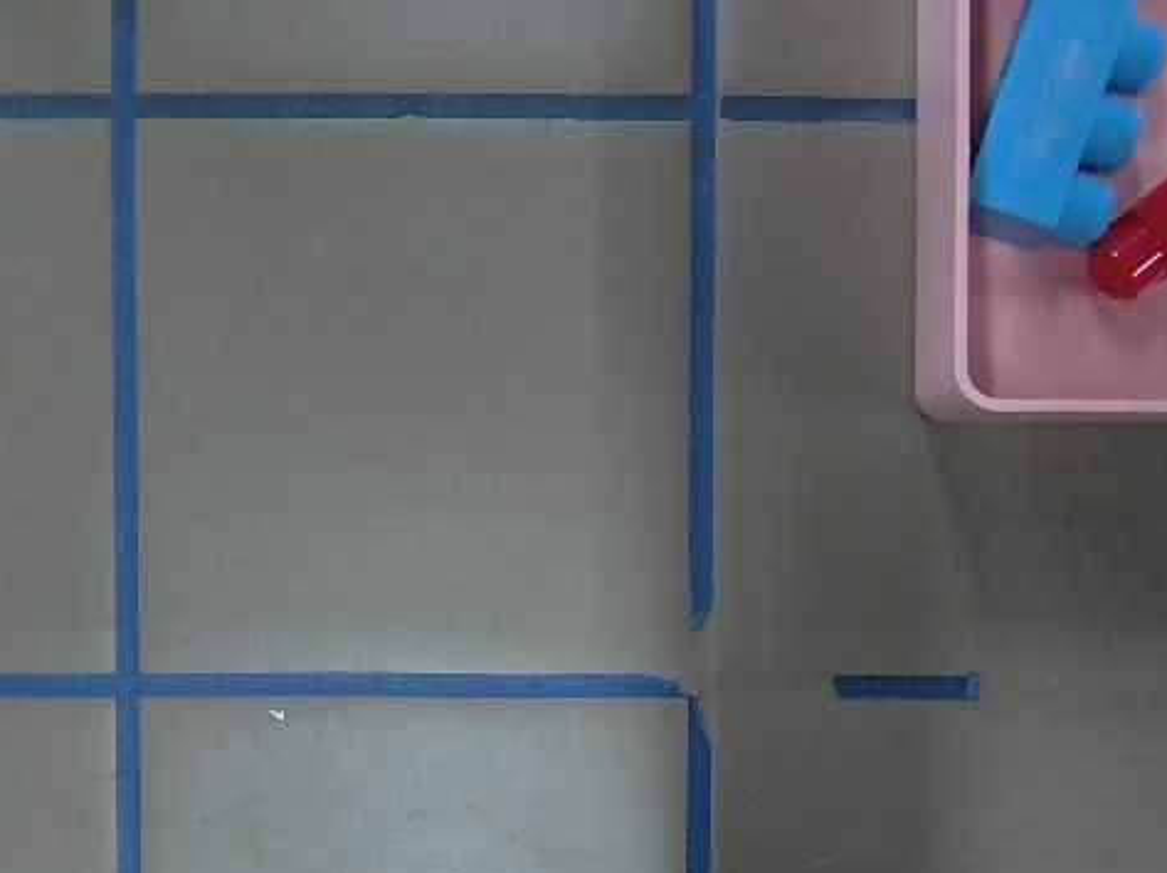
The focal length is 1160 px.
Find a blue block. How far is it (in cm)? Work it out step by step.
Position in the image: (1062, 129)
Edges: (994, 95), (1136, 144)
Size in pixels = sqrt((1136 - 994)^2 + (144 - 95)^2) = 150 px
Actual size ≈ 6.1 cm
Depth = focal length * actual size / size in pixels = 1160 * 6.1 / 150 = 47.2 cm
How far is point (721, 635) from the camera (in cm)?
47.8
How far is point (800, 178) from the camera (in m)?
0.466
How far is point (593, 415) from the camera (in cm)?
47.2
